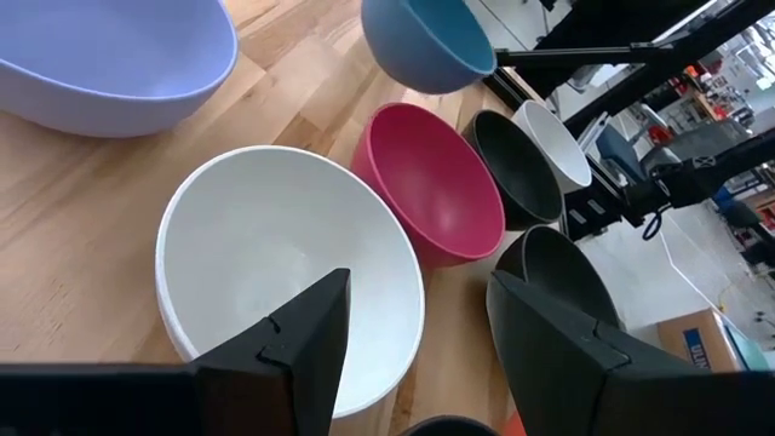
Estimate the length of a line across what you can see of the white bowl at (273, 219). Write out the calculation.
Physical span ≈ 14.7 cm
Edge pixels: (161, 222), (421, 323)
Span in pixels = √((421 − 161)² + (323 − 222)²) = 279 px
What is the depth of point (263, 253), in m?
0.27
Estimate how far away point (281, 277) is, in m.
0.28
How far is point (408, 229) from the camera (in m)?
0.28
